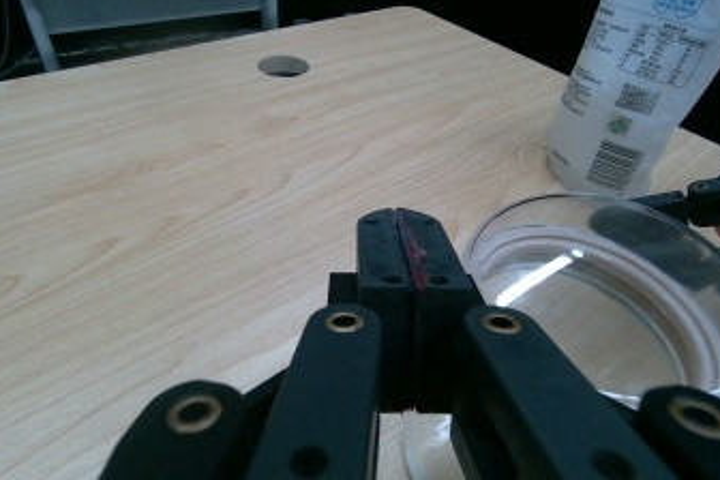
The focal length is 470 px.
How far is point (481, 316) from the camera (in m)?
0.074
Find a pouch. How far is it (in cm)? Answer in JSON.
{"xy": [654, 63], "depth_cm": 26.5}
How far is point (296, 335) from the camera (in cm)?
22.7
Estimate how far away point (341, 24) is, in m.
0.537
